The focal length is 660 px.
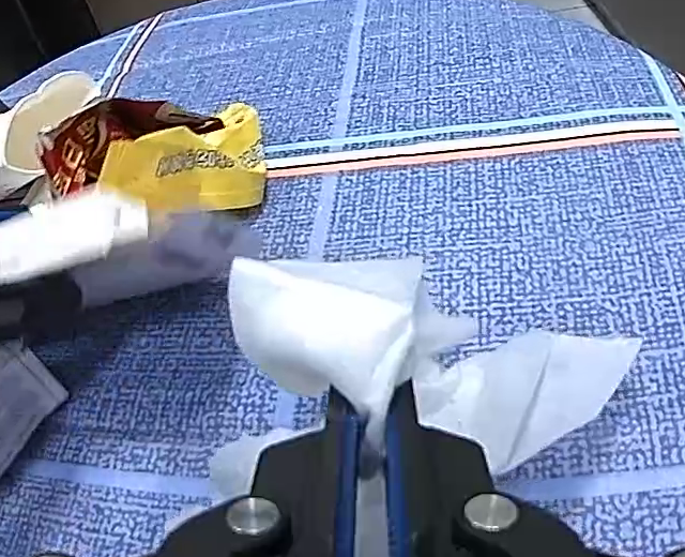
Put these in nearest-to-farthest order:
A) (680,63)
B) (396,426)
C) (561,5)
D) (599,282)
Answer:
(396,426), (599,282), (680,63), (561,5)

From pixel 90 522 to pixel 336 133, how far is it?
7.82 inches

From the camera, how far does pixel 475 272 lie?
23.0cm

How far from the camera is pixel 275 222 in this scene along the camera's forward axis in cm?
27.2

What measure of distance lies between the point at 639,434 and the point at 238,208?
17.5 centimetres

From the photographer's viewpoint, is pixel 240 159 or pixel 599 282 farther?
pixel 240 159

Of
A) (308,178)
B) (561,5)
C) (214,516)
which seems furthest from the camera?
(561,5)

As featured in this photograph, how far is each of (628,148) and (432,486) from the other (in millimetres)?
206

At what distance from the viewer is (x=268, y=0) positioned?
0.409 metres

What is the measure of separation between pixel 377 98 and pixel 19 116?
0.570 feet

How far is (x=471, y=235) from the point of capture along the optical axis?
24.2 centimetres

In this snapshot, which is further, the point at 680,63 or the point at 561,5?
the point at 561,5

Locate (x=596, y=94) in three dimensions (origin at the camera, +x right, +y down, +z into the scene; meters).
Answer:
(0.115, -0.082, 0.274)

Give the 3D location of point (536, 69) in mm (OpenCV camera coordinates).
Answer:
(93, -99, 294)

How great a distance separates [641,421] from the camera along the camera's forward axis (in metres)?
0.178

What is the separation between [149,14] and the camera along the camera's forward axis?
64.72 inches

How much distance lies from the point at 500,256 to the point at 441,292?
26 millimetres

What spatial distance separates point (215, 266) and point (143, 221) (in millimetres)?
44

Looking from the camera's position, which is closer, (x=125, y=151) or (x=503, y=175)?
(x=125, y=151)

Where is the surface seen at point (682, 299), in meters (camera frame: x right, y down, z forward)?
(0.113, 0.009, 0.199)

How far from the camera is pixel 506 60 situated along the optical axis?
30.3 cm

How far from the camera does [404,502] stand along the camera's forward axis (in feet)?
0.287

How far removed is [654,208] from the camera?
22.6cm
